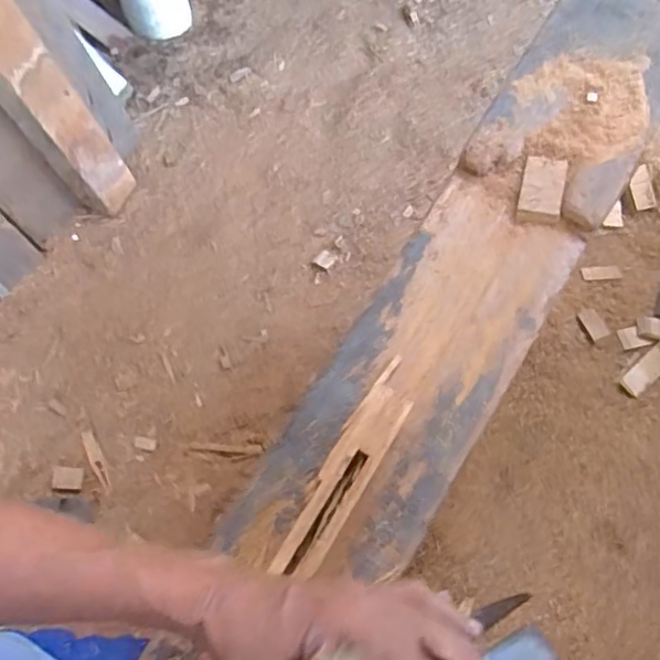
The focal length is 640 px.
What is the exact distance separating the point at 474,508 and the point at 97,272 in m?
0.992

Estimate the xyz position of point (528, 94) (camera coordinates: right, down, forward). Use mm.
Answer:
(241, -285, 777)

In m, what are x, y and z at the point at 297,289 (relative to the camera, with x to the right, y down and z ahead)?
(-0.072, -0.091, 1.503)

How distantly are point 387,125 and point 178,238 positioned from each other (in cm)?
61.5

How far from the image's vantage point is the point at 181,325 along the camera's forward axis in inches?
57.25

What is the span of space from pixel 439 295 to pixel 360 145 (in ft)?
3.471

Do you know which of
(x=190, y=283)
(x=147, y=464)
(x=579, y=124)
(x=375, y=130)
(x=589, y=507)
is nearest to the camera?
(x=579, y=124)

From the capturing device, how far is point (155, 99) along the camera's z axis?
1.742 meters

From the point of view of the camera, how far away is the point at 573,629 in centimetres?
98.2

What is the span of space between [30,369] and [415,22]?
4.465 feet

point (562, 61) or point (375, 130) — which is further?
point (375, 130)

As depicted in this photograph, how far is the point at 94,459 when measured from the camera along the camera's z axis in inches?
53.35

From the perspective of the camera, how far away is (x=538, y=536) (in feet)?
3.484

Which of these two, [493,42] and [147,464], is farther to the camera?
[493,42]

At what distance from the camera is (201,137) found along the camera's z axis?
5.451ft

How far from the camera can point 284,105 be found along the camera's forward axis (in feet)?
5.651

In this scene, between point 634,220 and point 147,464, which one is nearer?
point 147,464

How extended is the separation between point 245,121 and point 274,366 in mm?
675

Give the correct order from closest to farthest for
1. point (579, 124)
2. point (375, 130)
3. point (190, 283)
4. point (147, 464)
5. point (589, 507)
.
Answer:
point (579, 124) < point (589, 507) < point (147, 464) < point (190, 283) < point (375, 130)

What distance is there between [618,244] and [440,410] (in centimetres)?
103.5

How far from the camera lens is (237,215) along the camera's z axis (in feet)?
5.178

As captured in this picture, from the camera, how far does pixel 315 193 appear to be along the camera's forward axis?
63.61 inches

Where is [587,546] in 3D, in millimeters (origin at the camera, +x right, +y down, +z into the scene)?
(439, 369, 1041)
